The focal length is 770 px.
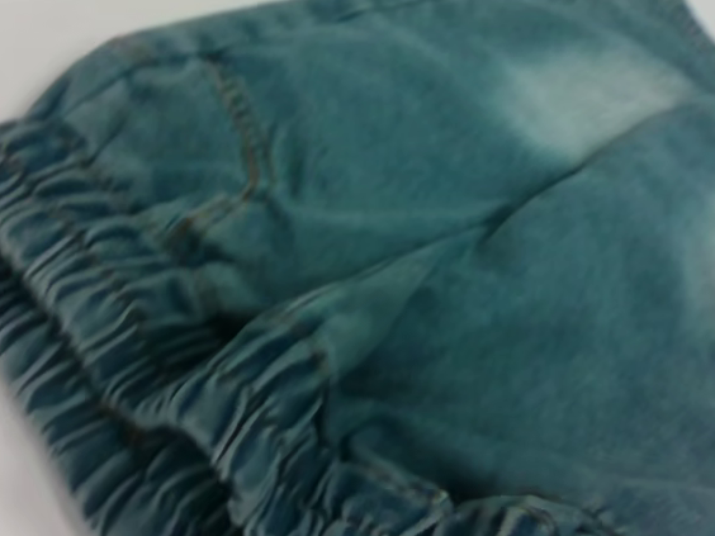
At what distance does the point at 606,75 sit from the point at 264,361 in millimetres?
307

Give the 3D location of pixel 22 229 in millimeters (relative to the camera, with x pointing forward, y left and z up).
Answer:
(215, 94, 11)

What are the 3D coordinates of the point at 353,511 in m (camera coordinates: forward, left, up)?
(0.209, 0.001, -0.066)

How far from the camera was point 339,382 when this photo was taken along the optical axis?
237 millimetres

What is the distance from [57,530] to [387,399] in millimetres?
102

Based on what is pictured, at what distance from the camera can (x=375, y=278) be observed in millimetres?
255

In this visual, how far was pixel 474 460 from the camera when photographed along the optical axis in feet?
0.805

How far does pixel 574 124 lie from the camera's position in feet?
1.290

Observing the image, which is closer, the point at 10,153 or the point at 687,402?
the point at 10,153

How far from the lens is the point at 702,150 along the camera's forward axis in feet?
1.291

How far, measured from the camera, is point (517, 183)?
13.44 inches

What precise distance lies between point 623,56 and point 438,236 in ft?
0.795

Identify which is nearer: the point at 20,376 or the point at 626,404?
the point at 20,376

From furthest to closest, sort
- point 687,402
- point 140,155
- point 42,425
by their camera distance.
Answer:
point 687,402
point 140,155
point 42,425

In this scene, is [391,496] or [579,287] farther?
[579,287]

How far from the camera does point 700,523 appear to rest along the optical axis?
0.270 metres

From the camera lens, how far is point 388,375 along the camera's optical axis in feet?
0.814

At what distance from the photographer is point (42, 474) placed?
19.7 cm

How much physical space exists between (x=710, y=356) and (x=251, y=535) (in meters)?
0.207

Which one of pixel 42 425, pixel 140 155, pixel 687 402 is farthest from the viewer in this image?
pixel 687 402

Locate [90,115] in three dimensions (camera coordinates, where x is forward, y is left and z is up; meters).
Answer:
(0.253, 0.088, 0.050)

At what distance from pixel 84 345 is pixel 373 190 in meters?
0.136

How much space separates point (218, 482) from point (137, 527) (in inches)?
0.91
